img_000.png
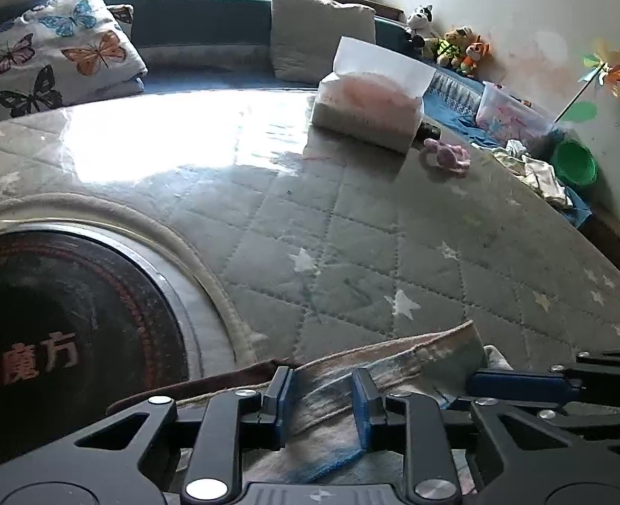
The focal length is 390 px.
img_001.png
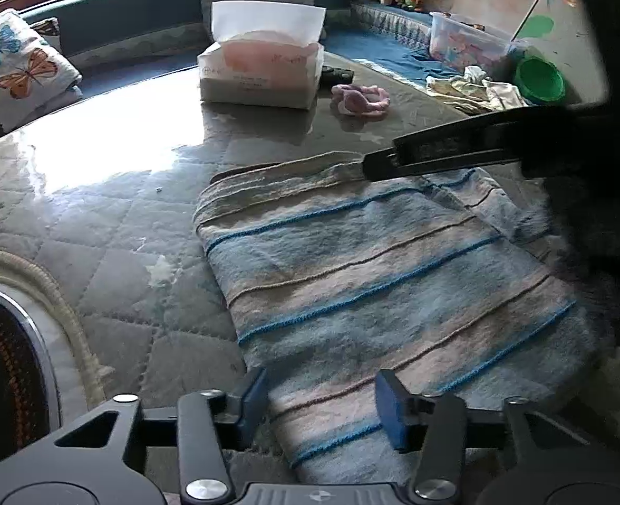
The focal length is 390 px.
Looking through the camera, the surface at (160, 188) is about 28.5 cm away.
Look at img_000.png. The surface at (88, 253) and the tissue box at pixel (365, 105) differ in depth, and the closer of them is the surface at (88, 253).
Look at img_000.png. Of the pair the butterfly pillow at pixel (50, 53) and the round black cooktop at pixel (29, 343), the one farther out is the butterfly pillow.
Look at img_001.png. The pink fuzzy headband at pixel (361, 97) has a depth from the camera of 39.4 cm.
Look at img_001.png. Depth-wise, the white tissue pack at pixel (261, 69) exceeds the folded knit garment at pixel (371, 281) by 16.1 cm.
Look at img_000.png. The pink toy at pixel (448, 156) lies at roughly 44.5 cm from the camera.
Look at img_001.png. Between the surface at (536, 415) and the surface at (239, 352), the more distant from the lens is the surface at (239, 352).
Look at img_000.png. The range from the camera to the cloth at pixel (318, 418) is 14.9 cm.
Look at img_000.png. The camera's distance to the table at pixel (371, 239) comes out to 30.1 cm.
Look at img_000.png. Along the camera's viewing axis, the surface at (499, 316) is 26.7 cm out.
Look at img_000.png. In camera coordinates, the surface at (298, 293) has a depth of 23.9 cm.
